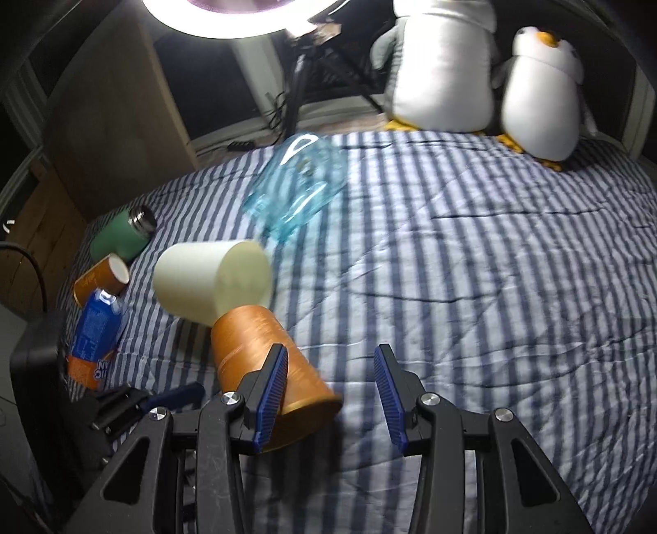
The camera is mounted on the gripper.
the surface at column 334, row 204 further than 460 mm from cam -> No.
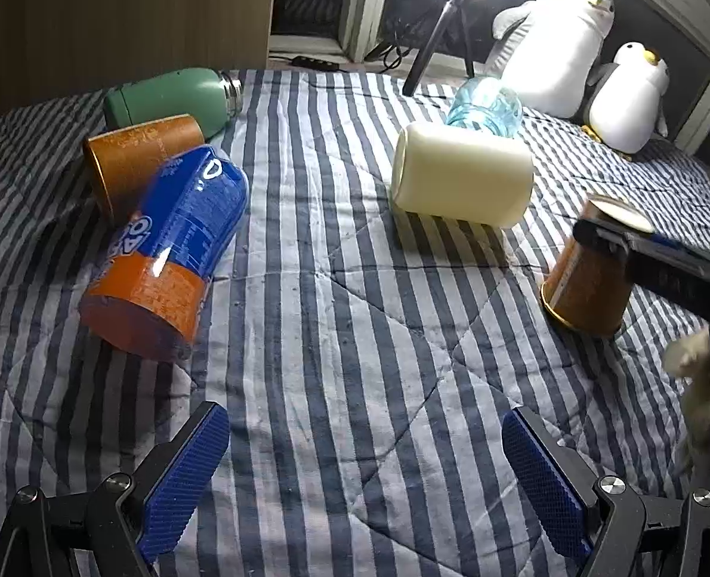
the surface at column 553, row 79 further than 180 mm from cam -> Yes.
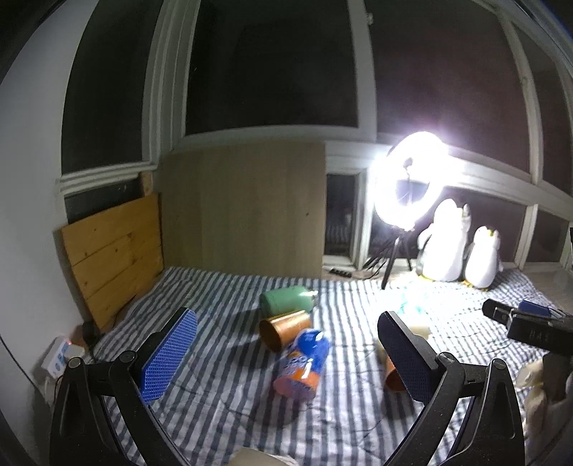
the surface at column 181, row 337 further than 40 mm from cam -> Yes.
